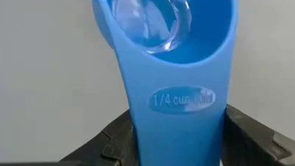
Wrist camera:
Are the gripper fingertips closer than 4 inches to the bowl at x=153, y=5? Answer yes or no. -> Yes.
